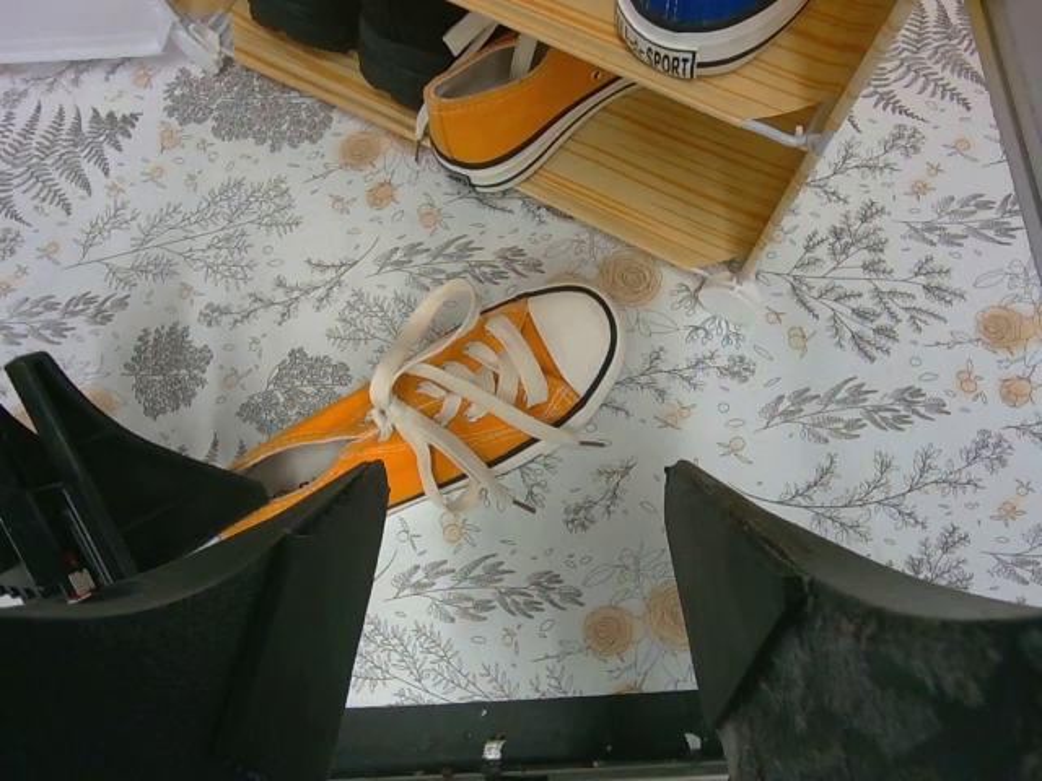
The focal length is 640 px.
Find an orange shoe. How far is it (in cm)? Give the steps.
Pixel: (500, 113)
Opposite edges: (479, 52), (557, 146)
Apparent size = √((557 - 479)² + (146 - 52)²) = 122 px
True size ≈ 6.9 cm
Depth = focal length × true size / apparent size = 640 × 6.9 / 122 = 36.2 cm
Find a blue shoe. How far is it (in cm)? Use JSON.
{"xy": [689, 39], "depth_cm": 23.4}
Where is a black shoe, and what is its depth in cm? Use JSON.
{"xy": [402, 52], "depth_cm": 37.3}
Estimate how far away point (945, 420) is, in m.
0.367
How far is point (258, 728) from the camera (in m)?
0.080
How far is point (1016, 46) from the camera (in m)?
0.418
